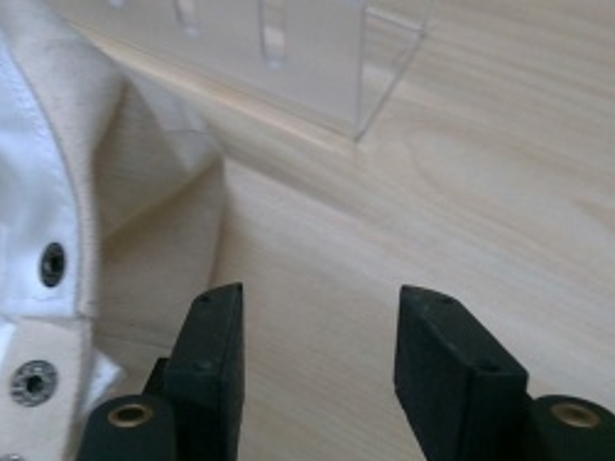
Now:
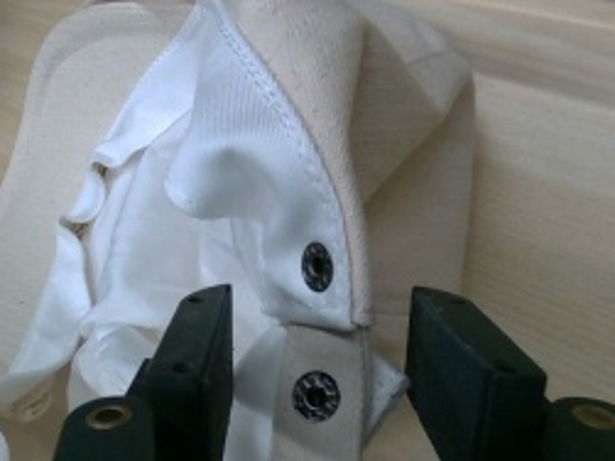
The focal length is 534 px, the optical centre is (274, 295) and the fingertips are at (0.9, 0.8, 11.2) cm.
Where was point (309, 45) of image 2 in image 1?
[73, 80]
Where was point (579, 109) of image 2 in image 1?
[303, 201]
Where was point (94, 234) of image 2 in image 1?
out of view
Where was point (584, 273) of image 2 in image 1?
[298, 328]
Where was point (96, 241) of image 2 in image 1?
out of view
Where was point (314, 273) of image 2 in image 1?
[50, 271]
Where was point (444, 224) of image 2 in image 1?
[188, 271]
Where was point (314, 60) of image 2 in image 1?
[74, 91]
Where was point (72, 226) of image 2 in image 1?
out of view
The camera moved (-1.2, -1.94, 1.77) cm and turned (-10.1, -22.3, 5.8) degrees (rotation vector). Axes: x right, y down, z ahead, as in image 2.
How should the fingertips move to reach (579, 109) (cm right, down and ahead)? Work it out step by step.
Same point in image 1: (303, 201)
Lens distortion: small
With the camera's turn undone = (303, 201) rotated by (10.1, 22.3, -5.8) degrees = (518, 68)
Shift in x = 518 - 579 = -61 px
Pixels from centre = 518 - 274 = 244 px
Depth = (focal length * move right - pixels from centre * move ahead) / shift = (534 * (-1.2) - 244 * 1.77) / (-61) = (-640.8 - 431.88) / (-61) = -1072.68 / (-61) = 17.6 cm
Right of the camera = (x - centre x) * depth / focal length = (579 - 274) * 17.6 / 534 = 10.1 cm
Down from the camera = (y - centre y) * depth / focal length = (109 - 295) * 17.6 / 534 = -6.1 cm
From the fingertips = (right, down, depth) - fingertips = (10.1, -6.1, 17.6) - (0.9, 0.8, 11.2) = (9.2, -6.9, 6.4) cm
Between the fingers? no
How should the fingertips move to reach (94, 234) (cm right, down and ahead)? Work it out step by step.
Same point in image 1: out of view, so can't triangulate
Depth by eye ~ 25.4 cm
Right of the camera = (x - centre x) * depth / focal length = (94 - 274) * 25.4 / 534 = -8.6 cm
Down from the camera = (y - centre y) * depth / focal length = (234 - 295) * 25.4 / 534 = -2.9 cm
From the fingertips = (right, down, depth) - fingertips = (-8.6, -2.9, 25.4) - (0.9, 0.8, 11.2) = (-9.5, -3.7, 14.2) cm
Between the fingers? no
